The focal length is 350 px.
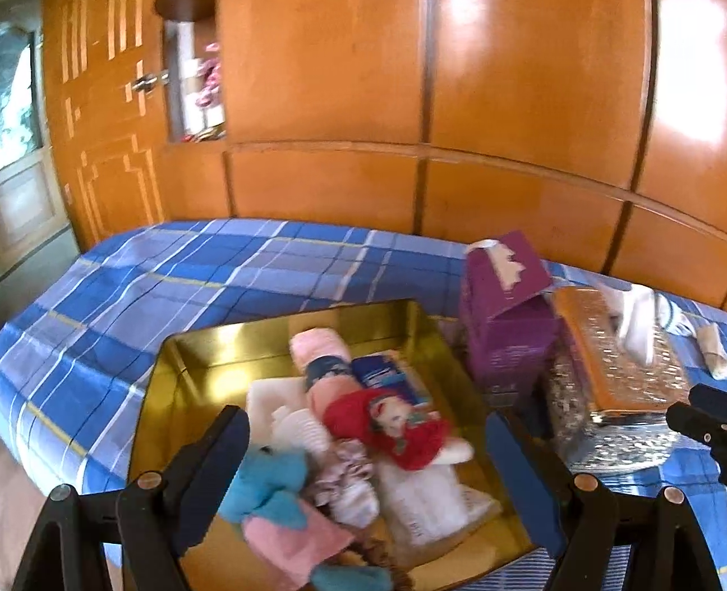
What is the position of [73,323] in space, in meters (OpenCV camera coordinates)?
(-0.466, 0.036, 0.408)

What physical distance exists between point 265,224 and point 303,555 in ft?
1.968

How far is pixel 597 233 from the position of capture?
0.525 metres

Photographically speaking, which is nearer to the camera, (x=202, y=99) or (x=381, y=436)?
(x=381, y=436)

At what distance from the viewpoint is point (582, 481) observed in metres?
0.064

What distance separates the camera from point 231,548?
0.643 feet

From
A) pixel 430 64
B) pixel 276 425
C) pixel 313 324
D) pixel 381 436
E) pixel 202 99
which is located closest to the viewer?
pixel 381 436

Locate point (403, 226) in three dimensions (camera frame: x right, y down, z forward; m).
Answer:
(0.073, -0.128, 0.630)

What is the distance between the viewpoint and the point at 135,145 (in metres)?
1.058

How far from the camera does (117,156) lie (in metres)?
1.092

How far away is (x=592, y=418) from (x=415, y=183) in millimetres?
480

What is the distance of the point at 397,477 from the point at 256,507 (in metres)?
0.099

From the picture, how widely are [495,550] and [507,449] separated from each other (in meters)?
0.186

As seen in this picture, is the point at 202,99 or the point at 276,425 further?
the point at 202,99

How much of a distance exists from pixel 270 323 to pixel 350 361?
9.3 cm

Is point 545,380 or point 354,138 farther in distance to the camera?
point 354,138

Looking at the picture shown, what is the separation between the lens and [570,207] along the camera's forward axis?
1.698 ft

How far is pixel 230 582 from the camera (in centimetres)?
17.2

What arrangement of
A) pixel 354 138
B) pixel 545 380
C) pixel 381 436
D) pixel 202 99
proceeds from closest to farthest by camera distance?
pixel 381 436 → pixel 545 380 → pixel 354 138 → pixel 202 99

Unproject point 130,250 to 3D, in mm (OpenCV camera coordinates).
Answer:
(-486, -101, 598)

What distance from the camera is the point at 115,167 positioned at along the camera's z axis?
1.123m

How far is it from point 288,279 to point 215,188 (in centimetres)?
35.6

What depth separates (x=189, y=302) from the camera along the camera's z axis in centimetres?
45.4
